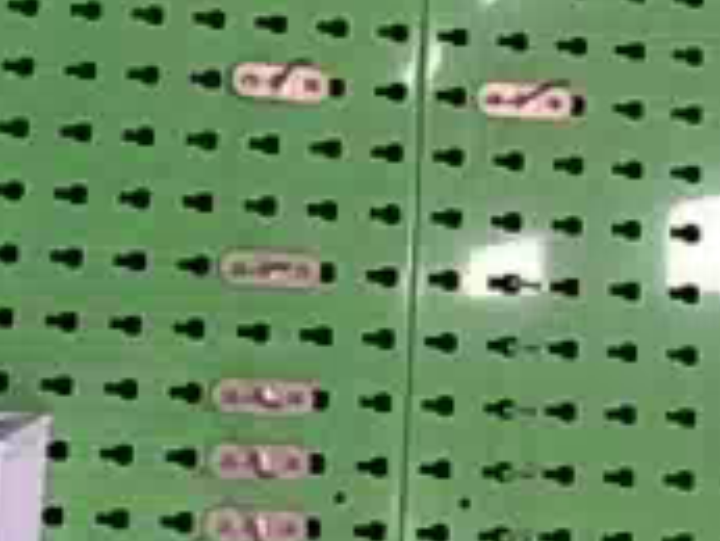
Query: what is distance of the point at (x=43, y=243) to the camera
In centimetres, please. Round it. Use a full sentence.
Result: The point at (x=43, y=243) has a depth from the camera of 68 cm.
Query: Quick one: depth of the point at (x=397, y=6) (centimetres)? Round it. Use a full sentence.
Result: Looking through the camera, the point at (x=397, y=6) is about 73 cm away.
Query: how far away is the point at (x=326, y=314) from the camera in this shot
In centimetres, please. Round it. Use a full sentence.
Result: The picture puts the point at (x=326, y=314) at a depth of 71 cm.
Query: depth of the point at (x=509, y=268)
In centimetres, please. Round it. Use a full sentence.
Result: The range from the camera to the point at (x=509, y=268) is 74 cm.
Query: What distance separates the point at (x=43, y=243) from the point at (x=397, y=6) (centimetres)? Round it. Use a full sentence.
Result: Measured point to point, the point at (x=43, y=243) and the point at (x=397, y=6) are 34 cm apart.
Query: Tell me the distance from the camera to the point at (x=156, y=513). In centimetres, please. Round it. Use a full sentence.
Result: The distance between the lens and the point at (x=156, y=513) is 69 cm.
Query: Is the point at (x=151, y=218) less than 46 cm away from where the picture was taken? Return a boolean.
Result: False
